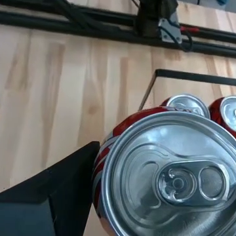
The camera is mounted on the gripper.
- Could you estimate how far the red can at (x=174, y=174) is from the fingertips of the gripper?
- Straight-line range from the fingertips to the red can at (x=174, y=174): 0.024 m.
